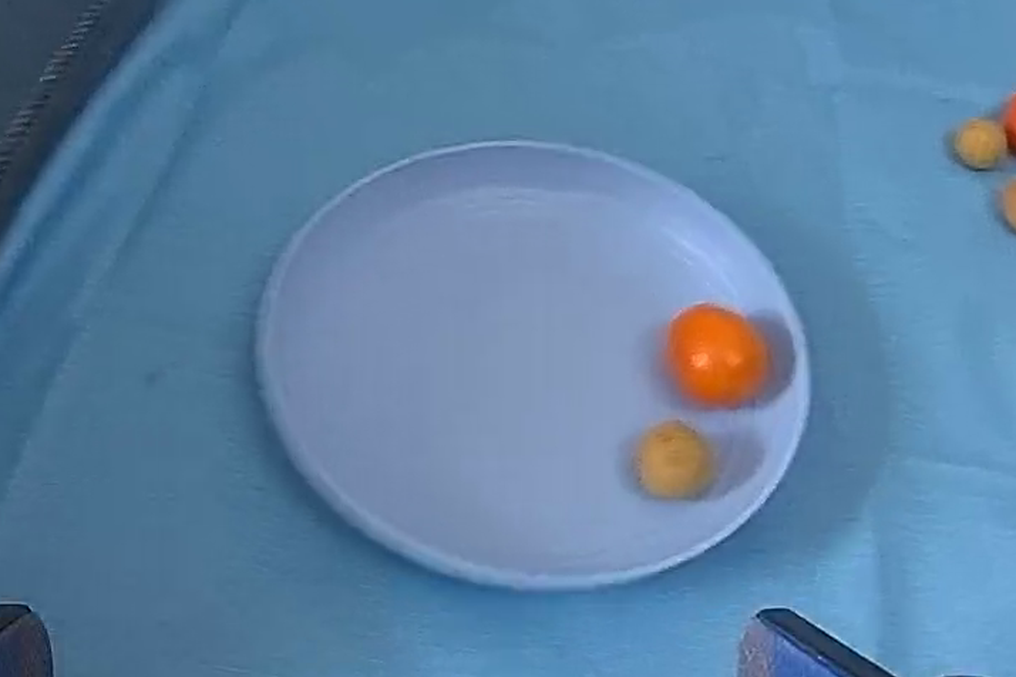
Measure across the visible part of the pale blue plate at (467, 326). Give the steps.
True size ≈ 19.7 cm
Opposite edges: (258, 366), (807, 366)
Size in pixels = 807 - 258 = 549 px
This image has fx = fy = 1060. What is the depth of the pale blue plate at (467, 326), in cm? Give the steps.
Depth = focal length · true size / size in pixels = 1060 · 19.7 / 549 = 38.0 cm
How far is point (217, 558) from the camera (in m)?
0.35
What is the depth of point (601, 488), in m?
0.36
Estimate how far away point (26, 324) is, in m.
0.40
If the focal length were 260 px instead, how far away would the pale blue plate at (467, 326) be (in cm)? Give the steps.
Depth = focal length · true size / size in pixels = 260 · 19.7 / 549 = 9.3 cm
